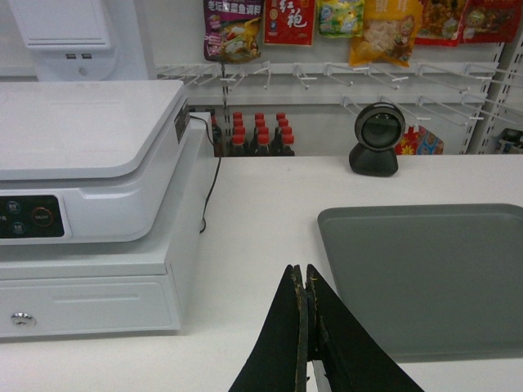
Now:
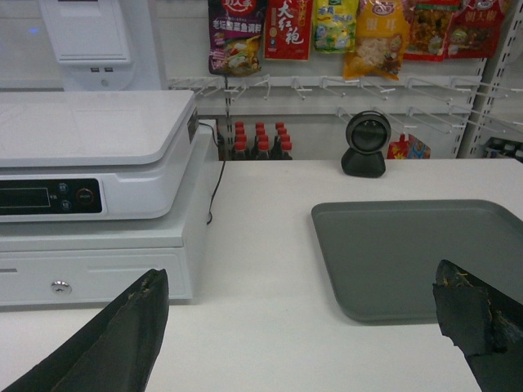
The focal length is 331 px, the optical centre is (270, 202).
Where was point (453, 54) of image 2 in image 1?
[469, 38]
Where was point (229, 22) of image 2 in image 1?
[225, 3]
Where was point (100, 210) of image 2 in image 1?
[61, 233]
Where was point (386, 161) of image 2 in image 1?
[398, 157]
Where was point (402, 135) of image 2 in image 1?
[412, 126]
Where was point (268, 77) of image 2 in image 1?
[268, 64]
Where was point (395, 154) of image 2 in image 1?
[403, 147]
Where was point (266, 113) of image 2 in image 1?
[266, 103]
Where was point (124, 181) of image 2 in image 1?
[91, 198]
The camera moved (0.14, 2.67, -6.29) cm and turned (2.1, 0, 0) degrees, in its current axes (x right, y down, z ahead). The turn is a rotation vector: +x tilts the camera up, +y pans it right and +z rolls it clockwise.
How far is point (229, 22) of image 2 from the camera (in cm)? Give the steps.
Same point in image 1: (225, 3)
Lens distortion: small
Without the rotation = (225, 3) rotated by (-2.1, 0, 0) degrees = (226, 19)
Disparity in x = 226 - 229 = -3 px, too small to triangulate
Depth ≈ 97.8 cm
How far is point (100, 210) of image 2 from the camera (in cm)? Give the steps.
Same point in image 1: (61, 233)
Lens distortion: small
Without the rotation = (61, 233) rotated by (-2.1, 0, 0) degrees = (60, 245)
Disparity in x = 60 - 100 = -40 px
Pixels from centre = 60 - 270 = -210 px
Depth = (focal length · move right - pixels from centre · move ahead) / disparity = (331 · 0.14 - (-210) · (-6.29)) / (-40) = (46.34 - 1320.9) / (-40) = -1274.56 / (-40) = 31.9 cm
